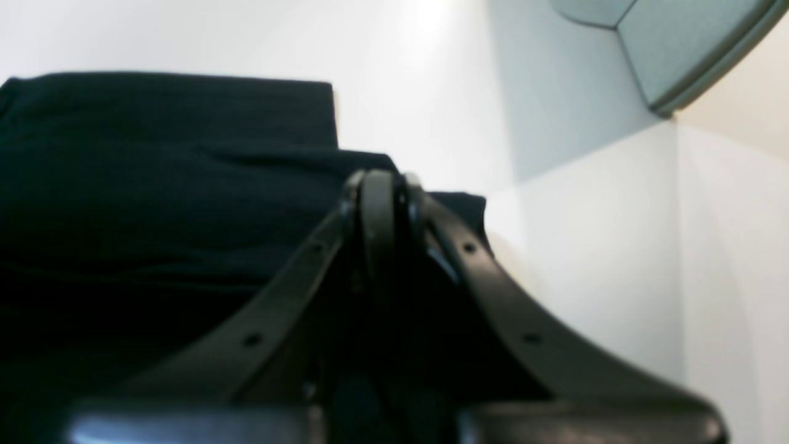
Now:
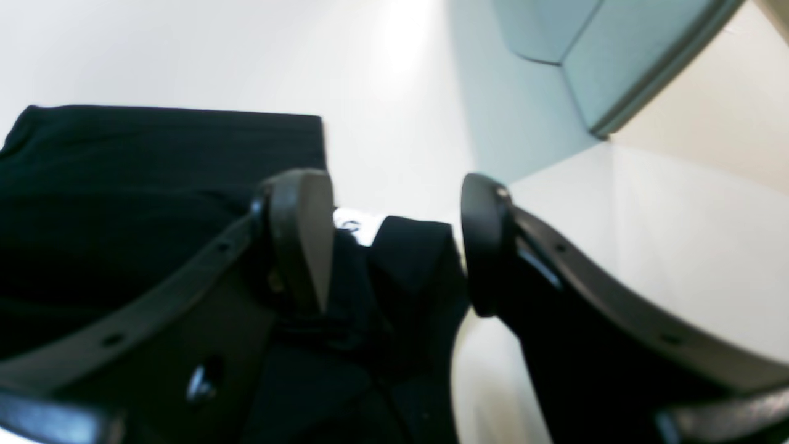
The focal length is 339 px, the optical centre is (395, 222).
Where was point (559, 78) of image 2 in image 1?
[615, 44]
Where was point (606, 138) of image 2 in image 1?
[670, 116]
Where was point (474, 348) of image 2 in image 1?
hidden
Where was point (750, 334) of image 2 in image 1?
out of view
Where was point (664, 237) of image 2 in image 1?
[738, 236]
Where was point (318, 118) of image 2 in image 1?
[328, 86]
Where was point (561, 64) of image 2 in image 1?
[617, 29]
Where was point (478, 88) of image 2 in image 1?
[518, 54]
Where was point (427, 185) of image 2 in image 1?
[455, 167]
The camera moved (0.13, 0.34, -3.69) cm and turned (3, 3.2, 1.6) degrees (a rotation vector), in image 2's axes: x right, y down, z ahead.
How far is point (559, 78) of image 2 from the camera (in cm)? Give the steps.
In image 1: (615, 44)
Lens distortion: small
With the camera's turn undone = (615, 44) rotated by (-3, -3.2, -1.6) degrees = (579, 66)
Shift in x = 579 - 559 = 20 px
Pixels from centre = 579 - 395 = 184 px
Depth = (focal length * move right - pixels from centre * move ahead) / shift = (339 * 0.13 - 184 * (-3.69)) / 20 = (44.07 - (-678.96)) / 20 = 723.03 / 20 = 36.2 cm
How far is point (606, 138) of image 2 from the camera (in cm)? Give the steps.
In image 1: (670, 116)
Lens distortion: small
With the camera's turn undone = (670, 116) rotated by (-3, -3.2, -1.6) degrees = (634, 132)
Shift in x = 634 - 606 = 28 px
Pixels from centre = 634 - 395 = 239 px
Depth = (focal length * move right - pixels from centre * move ahead) / shift = (339 * 0.13 - 239 * (-3.69)) / 28 = (44.07 - (-881.91)) / 28 = 925.98 / 28 = 33.1 cm
